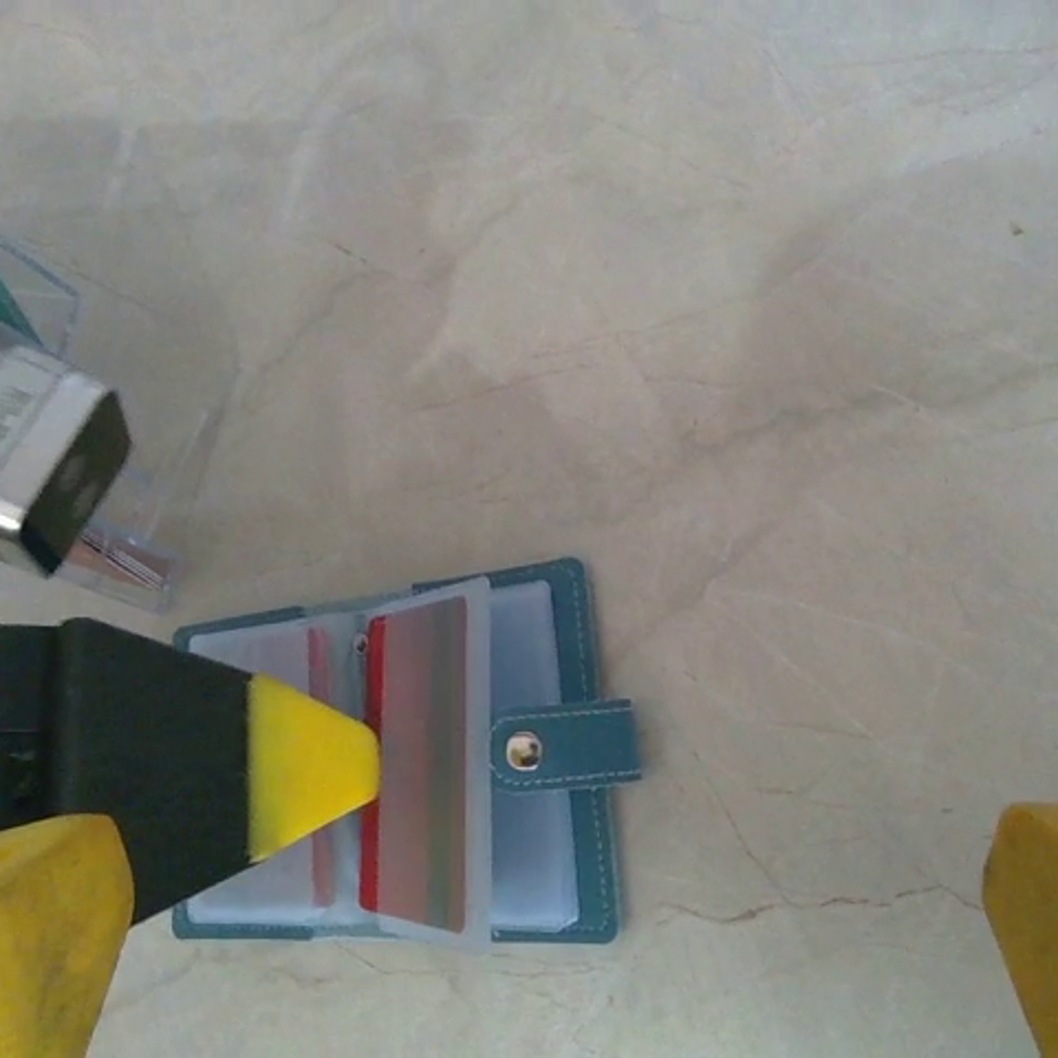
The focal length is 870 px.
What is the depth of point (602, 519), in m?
0.25
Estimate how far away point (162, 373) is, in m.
0.34
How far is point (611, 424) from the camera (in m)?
0.26
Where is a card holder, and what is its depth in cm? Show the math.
Position in the image: (547, 748)
Opposite edges: (404, 934), (409, 588)
Size in pixels = sqrt((409 - 404)**2 + (934 - 588)**2) = 346 px
Real size ~ 9.6 cm
Depth = focal length * real size / size in pixels = 870 * 9.6 / 346 = 24.1 cm
